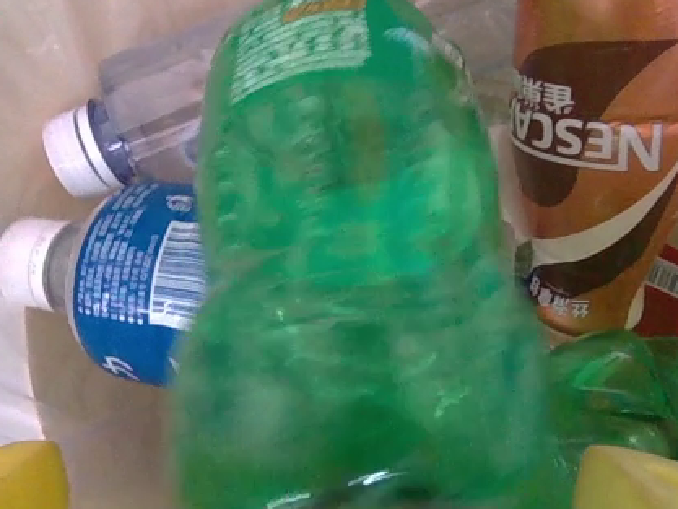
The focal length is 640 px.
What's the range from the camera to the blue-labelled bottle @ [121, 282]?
Approximately 17.6 cm.
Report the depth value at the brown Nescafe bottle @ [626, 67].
Approximately 14.0 cm.
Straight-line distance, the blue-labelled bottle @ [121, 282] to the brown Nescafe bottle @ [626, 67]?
Approximately 13.7 cm.
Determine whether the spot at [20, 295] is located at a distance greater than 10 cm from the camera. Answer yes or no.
Yes.
